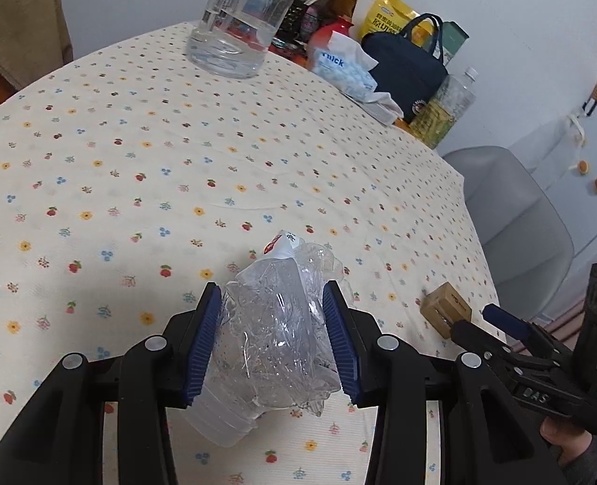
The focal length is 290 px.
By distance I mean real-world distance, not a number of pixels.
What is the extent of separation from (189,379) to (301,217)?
0.19 metres

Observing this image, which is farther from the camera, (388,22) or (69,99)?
(388,22)

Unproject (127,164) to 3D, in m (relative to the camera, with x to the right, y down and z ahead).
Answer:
(-0.128, -0.057, 0.185)

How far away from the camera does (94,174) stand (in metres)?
0.17

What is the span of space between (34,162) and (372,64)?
59.2 centimetres

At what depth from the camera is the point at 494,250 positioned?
618mm

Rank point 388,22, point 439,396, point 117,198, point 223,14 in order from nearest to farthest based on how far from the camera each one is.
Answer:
point 439,396 → point 117,198 → point 223,14 → point 388,22

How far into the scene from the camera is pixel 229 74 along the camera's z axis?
0.34m

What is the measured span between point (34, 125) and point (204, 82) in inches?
8.47

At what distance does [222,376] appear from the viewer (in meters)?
0.11

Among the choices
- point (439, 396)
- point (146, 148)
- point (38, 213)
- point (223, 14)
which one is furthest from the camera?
point (223, 14)

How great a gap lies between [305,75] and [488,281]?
1.544ft

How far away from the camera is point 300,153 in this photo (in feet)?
1.01

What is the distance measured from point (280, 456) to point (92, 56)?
42.9 cm

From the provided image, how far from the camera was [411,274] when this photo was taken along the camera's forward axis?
28.1 centimetres

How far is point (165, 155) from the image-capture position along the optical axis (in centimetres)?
20.9

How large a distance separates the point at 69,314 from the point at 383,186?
0.36 m

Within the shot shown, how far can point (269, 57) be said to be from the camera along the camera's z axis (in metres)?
0.45

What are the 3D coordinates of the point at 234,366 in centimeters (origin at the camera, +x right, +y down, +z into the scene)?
(-2.5, 5.2, 11.1)

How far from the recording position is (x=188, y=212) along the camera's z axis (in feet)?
0.63

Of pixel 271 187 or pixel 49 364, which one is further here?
pixel 271 187

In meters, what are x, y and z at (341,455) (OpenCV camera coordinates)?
(0.030, 0.133, 0.143)

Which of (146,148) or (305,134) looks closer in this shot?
(146,148)
